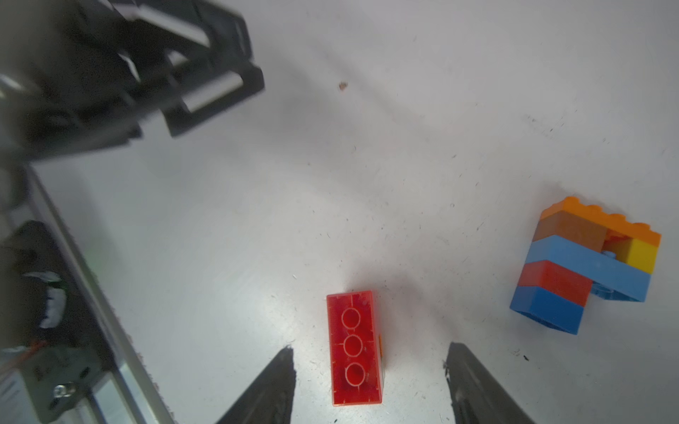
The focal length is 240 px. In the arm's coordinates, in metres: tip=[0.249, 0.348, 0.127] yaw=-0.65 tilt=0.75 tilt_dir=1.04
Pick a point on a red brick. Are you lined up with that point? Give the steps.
Red brick: at (354, 348)
Going straight down, the gripper lands at: (374, 333)
Gap right in the image ≈ -0.013 m
Gap up in the image ≈ -0.008 m
Image right, in the arm's axes = (cos(yaw), sin(yaw)) = (cos(-0.65), sin(-0.65)) = (0.796, -0.605)
Image up, in the arm's axes = (-sin(yaw), cos(yaw)) = (0.605, 0.796)
Move = gap right × image right + gap up × image up = -0.013 × (0.796, -0.605) + (-0.008) × (0.605, 0.796) = (-0.015, 0.001) m
Target = tip + move = (0.249, 0.348) + (-0.015, 0.001) = (0.234, 0.349) m
Distance to move = √((-0.015)² + 0.001²) = 0.015 m
Lined up (within 0.02 m)? 0.015 < 0.02, so yes
